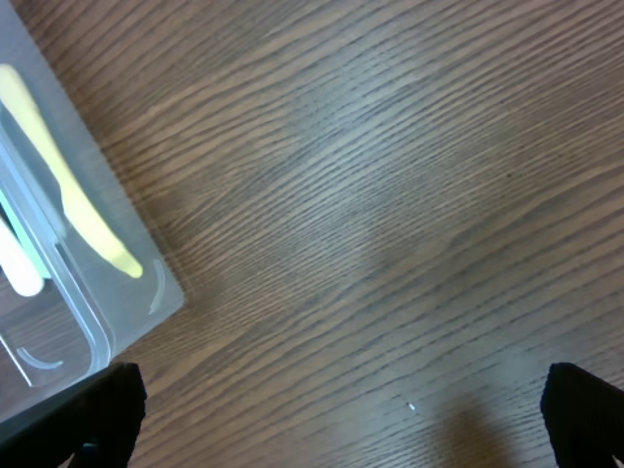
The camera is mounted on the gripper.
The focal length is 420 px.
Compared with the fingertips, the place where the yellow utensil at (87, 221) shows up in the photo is higher.
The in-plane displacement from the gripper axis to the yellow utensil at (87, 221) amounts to 6.8 inches left and 1.6 inches down.
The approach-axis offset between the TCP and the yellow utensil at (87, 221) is 7.6 inches.
